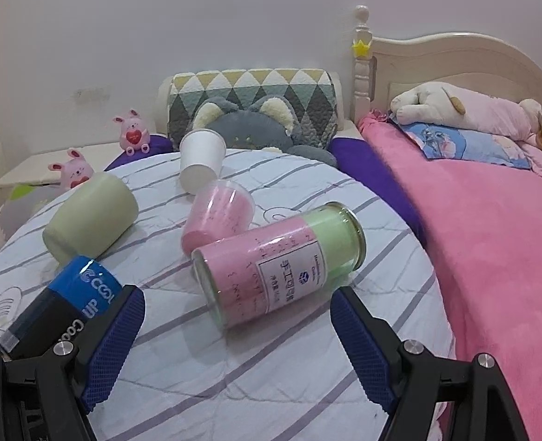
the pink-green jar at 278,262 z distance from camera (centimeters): 19.7
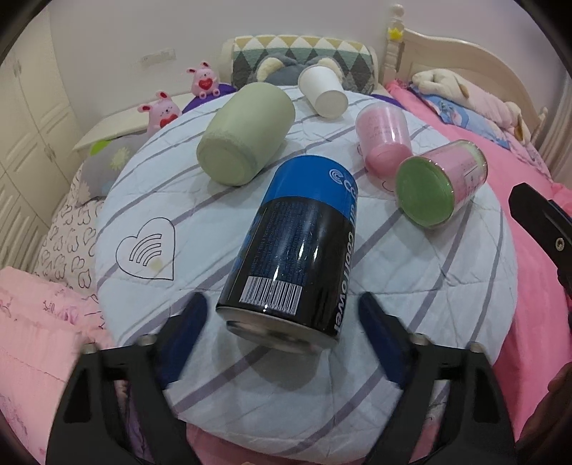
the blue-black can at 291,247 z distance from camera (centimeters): 9.6
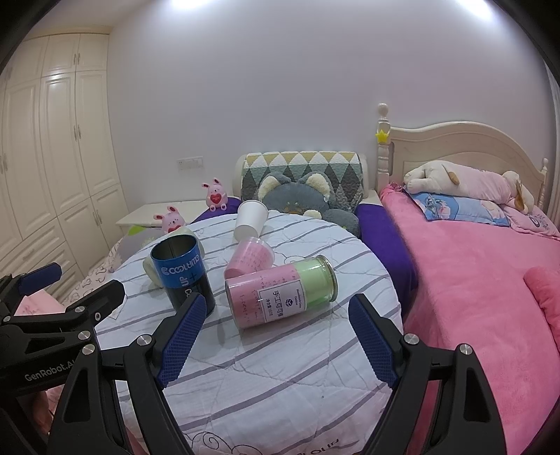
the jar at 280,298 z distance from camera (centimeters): 23.7
